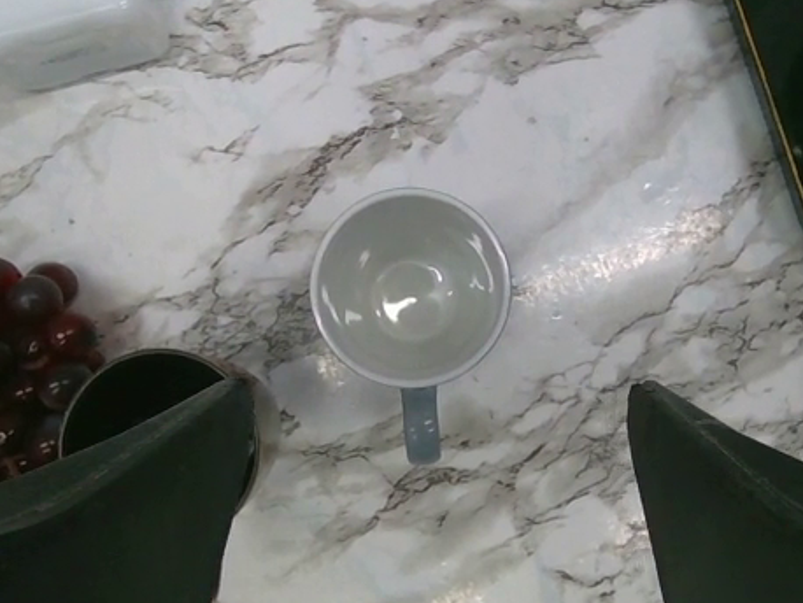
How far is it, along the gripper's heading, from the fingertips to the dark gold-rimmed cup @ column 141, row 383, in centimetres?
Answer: 5.2
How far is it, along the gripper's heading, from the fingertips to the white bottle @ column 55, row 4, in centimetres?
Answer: 19.2
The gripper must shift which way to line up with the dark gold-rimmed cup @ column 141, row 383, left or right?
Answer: left
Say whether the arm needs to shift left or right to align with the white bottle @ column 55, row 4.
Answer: left
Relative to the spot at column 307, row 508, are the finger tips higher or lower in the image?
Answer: higher
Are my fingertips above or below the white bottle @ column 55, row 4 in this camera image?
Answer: below
